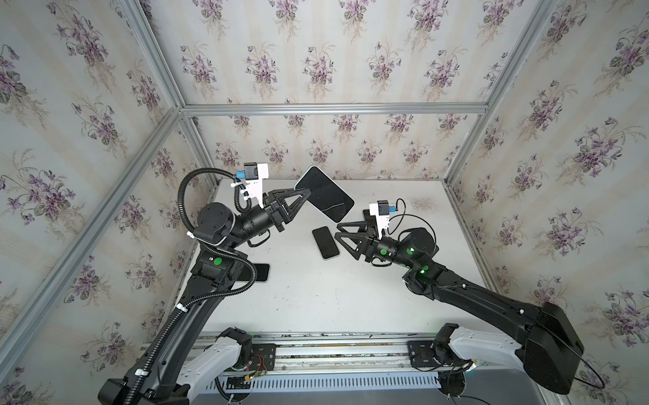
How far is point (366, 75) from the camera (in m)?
0.939
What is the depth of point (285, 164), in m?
1.225
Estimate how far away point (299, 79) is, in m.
0.948
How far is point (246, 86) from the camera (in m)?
0.963
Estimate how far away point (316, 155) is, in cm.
119.6
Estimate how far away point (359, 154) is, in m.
1.198
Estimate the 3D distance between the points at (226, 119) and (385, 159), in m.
0.754
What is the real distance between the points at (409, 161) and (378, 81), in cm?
43.1
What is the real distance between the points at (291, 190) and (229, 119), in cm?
71.1
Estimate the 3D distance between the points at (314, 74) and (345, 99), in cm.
15.7
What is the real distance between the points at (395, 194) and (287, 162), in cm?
55.1
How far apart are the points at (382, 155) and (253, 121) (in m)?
0.615
